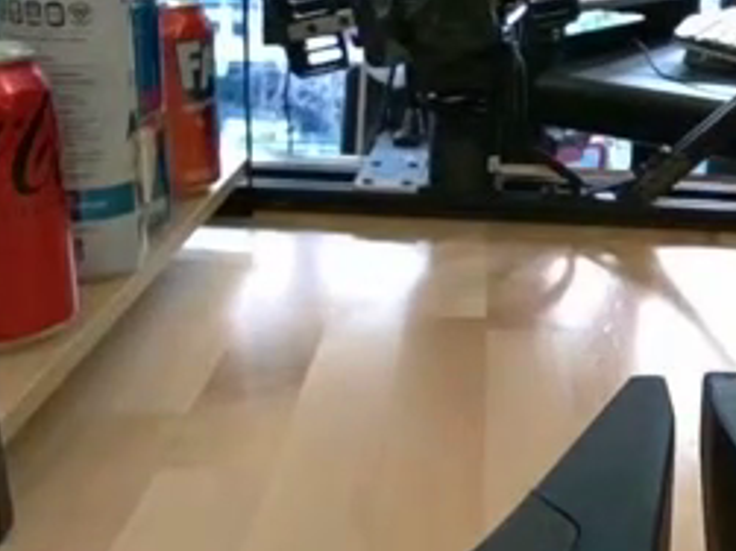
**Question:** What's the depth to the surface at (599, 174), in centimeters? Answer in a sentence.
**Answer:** In camera coordinates, the surface at (599, 174) has a depth of 78.6 cm.

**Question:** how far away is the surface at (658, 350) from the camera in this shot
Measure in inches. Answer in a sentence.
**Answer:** From the lens, the surface at (658, 350) is about 20.9 in away.

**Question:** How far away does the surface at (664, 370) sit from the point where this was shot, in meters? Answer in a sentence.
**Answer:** The camera sees the surface at (664, 370) at a depth of 0.508 m.

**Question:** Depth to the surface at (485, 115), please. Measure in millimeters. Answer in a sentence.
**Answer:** The camera sees the surface at (485, 115) at a depth of 736 mm.

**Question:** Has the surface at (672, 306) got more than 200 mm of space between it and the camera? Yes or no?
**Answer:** Yes

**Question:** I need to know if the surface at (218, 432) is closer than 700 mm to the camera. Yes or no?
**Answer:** Yes

